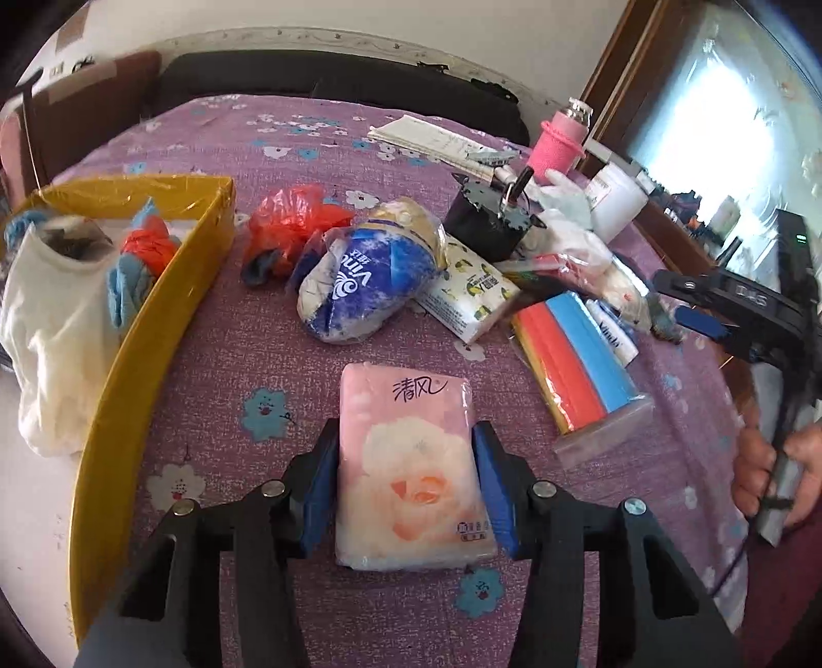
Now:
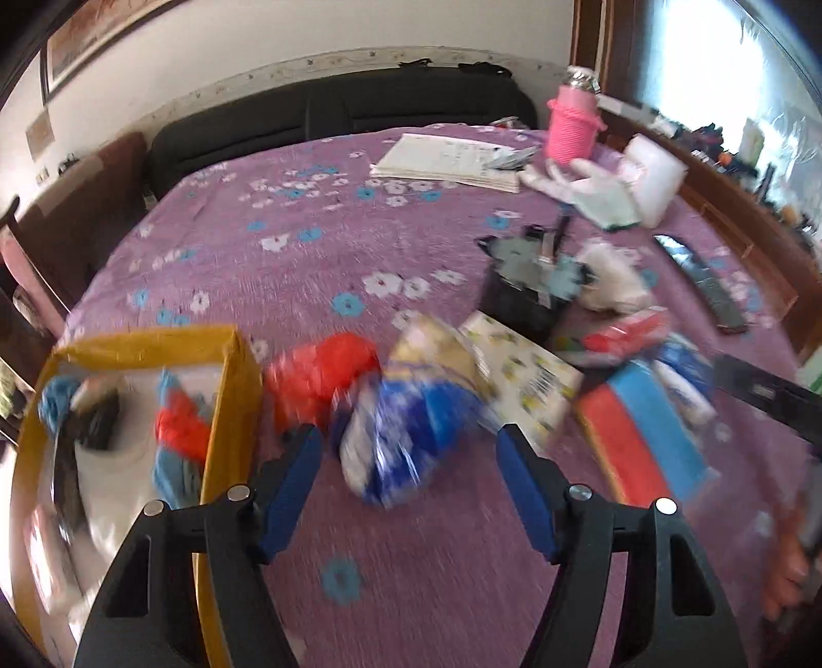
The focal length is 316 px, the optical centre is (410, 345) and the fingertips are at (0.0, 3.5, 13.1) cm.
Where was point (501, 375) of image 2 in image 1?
[454, 267]
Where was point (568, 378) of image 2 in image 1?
[508, 287]
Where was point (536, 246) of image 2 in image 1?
[499, 195]
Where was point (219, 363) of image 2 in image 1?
[197, 216]
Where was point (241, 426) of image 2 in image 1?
[202, 269]
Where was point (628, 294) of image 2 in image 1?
[573, 244]
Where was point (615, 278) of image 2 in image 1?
[563, 232]
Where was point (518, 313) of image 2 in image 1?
[473, 237]
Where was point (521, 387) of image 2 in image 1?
[468, 278]
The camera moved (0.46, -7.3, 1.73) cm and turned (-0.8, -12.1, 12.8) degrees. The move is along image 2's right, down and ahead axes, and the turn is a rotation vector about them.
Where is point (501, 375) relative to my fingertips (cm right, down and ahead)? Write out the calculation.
Same point in image 1: (454, 267)
Lens distortion: small
With the camera's turn undone = (454, 267) rotated by (0.8, 12.1, -12.8) degrees = (504, 243)
Disparity in y = 243 − 375 = -132 px
Pixels from centre = 243 − 345 = -102 px
Depth = (focal length × move down − pixels from centre × move ahead) / disparity = (316 × (-7.3) − (-102) × 1.73) / (-132) = (-2306.8 − (-176.46)) / (-132) = -2130.34 / (-132) = 16.1 cm
Right of the camera ≈ 4.8 cm
Down from the camera ≈ 1.6 cm
From the fingertips = (right, down, depth) − fingertips = (4.8, 1.6, 16.1) − (0.0, 3.5, 13.1) = (4.8, -1.9, 3.0) cm
Between the fingers? no
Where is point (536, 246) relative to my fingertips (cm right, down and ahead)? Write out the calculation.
Same point in image 1: (499, 195)
Lens distortion: too large to triangulate
Estimated depth ≈ 17.6 cm
Right of the camera ≈ 7.8 cm
Down from the camera ≈ -6.1 cm
From the fingertips = (right, down, depth) − fingertips = (7.8, -6.1, 17.6) − (0.0, 3.5, 13.1) = (7.8, -9.6, 4.5) cm
Between the fingers? no
